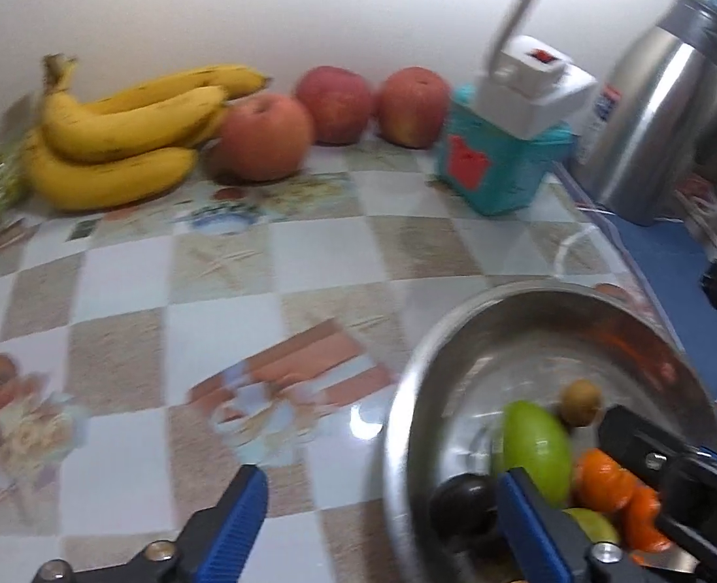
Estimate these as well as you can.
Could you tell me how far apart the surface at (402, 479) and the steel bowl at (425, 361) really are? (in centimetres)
Around 5.5 cm.
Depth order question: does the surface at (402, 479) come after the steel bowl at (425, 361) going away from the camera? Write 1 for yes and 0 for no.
0
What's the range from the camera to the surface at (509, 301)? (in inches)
Its depth is about 8.3 in.
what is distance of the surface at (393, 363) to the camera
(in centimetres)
Its depth is about 21.1 cm.
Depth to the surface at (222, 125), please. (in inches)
Approximately 10.8 in.
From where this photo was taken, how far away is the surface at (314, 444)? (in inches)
7.0 in from the camera.
